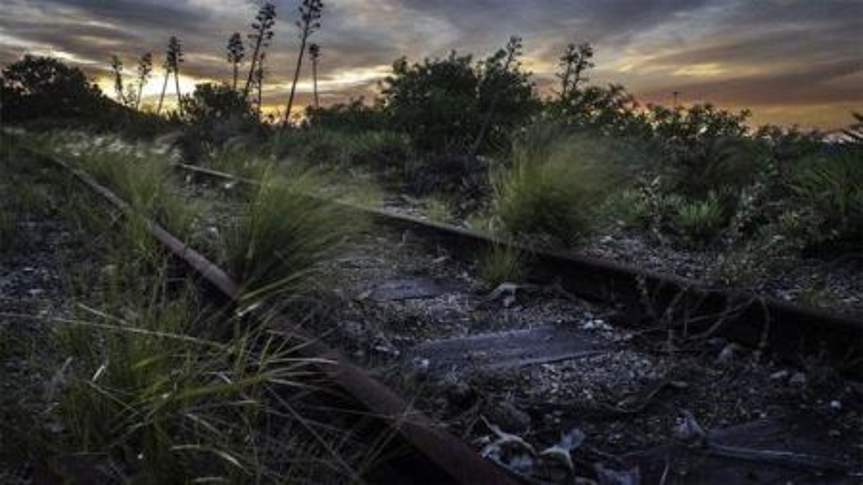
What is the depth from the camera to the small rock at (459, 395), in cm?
285.5
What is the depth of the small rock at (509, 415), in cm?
269.5
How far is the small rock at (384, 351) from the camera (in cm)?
344.1
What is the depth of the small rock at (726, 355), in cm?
343.6
